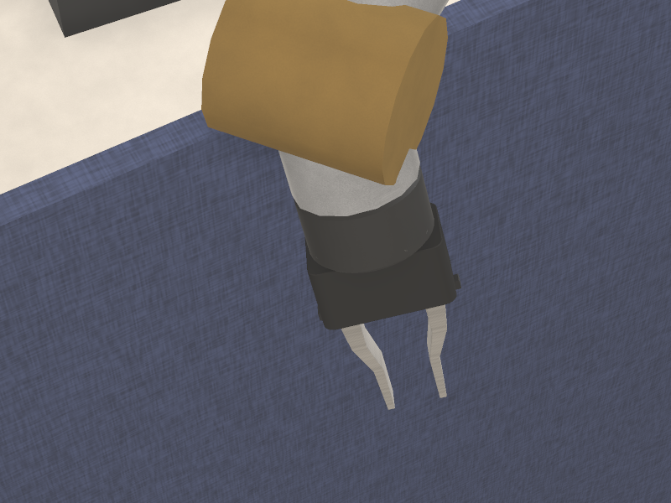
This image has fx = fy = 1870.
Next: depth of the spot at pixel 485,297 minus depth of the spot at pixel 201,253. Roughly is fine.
0.2 meters

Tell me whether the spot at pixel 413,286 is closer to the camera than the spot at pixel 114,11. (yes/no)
yes

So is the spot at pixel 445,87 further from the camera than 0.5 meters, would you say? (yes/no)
yes

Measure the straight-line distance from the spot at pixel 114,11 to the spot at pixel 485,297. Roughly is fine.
0.4 meters

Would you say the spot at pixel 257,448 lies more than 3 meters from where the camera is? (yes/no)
no

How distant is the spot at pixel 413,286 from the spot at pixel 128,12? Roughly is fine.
0.5 meters

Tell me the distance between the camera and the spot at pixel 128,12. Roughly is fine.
1.5 meters

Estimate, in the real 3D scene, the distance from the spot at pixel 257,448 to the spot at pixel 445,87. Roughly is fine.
0.4 meters

